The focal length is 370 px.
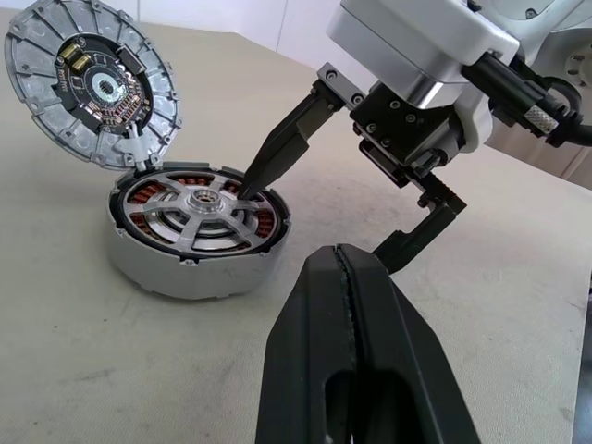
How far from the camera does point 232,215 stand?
0.197 m

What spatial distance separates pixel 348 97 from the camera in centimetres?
17.6

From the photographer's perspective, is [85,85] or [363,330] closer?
[363,330]

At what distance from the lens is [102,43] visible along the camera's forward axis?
0.195m

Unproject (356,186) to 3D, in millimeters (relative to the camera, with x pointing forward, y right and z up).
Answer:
(323, 53, 32)

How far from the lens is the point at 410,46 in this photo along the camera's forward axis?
97mm

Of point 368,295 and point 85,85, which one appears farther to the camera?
point 85,85

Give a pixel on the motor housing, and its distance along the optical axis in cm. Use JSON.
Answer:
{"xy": [190, 263], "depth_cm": 15.7}

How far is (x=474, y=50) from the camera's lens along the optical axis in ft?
0.299

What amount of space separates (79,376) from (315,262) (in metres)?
0.108

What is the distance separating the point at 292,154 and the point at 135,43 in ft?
0.372

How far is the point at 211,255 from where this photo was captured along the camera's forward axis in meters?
0.162

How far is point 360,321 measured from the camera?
0.064 meters

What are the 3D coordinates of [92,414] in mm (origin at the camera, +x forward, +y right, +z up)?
(122, -69, -66)

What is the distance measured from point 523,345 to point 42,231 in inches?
10.58

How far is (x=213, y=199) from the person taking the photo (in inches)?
7.86

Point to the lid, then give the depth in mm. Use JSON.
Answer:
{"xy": [93, 87], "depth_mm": 189}

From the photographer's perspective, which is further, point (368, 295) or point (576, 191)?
point (576, 191)

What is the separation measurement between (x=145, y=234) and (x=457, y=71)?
0.139m
